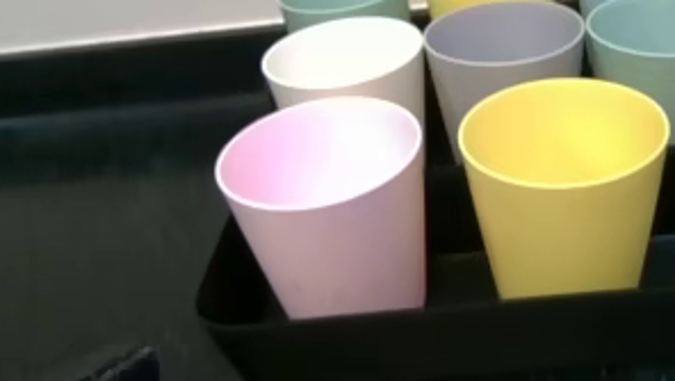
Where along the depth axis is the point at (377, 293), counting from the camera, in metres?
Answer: Approximately 0.320 m
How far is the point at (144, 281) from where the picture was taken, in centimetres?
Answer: Approximately 44.1 cm
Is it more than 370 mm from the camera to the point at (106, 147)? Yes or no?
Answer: Yes
